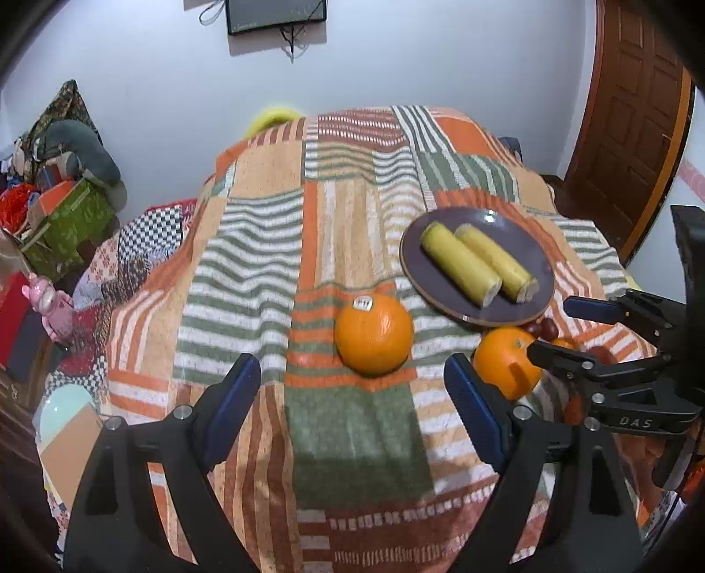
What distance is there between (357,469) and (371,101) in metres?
1.370

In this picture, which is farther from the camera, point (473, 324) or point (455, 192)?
point (455, 192)

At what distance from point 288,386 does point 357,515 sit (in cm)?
11.2

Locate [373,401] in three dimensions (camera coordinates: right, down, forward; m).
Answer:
(0.016, 0.098, 0.212)

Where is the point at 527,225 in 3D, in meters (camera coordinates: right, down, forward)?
(0.269, -0.091, 0.351)

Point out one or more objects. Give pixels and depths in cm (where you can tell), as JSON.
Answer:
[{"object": "dark purple plate", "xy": [419, 250], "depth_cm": 30.5}, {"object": "blanket-covered table", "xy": [265, 265], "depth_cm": 30.4}, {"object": "wooden door", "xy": [630, 118]}, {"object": "stickered orange", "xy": [373, 333], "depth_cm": 20.7}]

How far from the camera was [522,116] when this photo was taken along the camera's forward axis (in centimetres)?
124.8

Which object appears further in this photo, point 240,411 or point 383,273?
point 383,273

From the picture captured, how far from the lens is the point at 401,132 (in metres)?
0.499

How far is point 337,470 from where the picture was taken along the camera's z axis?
0.154 meters

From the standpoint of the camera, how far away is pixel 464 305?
253 mm

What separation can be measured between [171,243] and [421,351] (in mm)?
674

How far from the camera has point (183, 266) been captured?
274 millimetres

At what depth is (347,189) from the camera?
38.1 cm

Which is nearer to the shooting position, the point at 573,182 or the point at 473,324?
the point at 473,324

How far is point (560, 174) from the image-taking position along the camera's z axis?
1.634 meters

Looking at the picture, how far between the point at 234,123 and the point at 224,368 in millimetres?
1200

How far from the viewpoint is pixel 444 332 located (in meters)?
0.240
